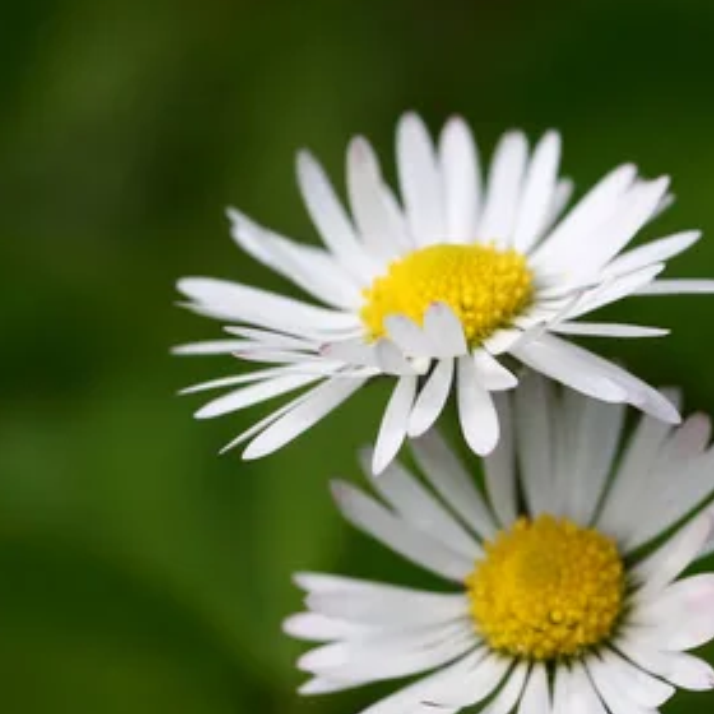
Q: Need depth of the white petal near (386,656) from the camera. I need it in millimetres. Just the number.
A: 125
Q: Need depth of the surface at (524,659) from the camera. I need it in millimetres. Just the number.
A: 126
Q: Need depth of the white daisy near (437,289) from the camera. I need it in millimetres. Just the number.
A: 131
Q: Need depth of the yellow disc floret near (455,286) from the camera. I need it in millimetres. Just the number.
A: 132
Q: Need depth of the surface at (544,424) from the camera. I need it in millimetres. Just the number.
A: 128
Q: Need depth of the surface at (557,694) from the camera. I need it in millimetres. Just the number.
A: 123
